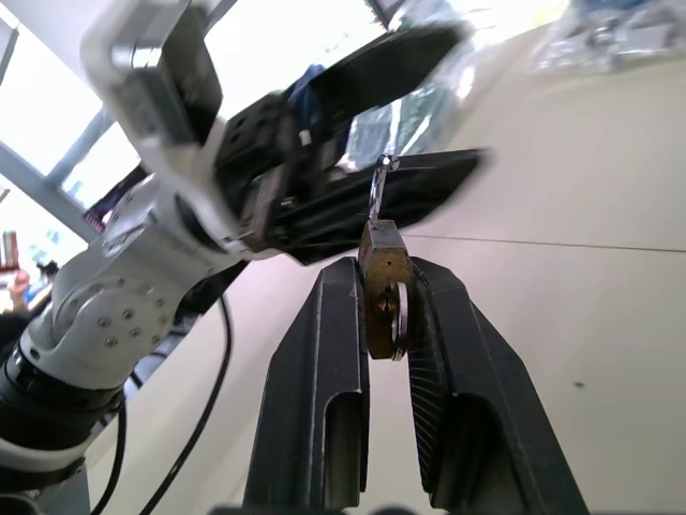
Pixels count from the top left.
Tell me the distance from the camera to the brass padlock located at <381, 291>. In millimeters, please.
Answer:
85 mm
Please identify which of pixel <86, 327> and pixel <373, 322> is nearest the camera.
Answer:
pixel <373, 322>
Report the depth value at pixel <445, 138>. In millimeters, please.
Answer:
474 mm
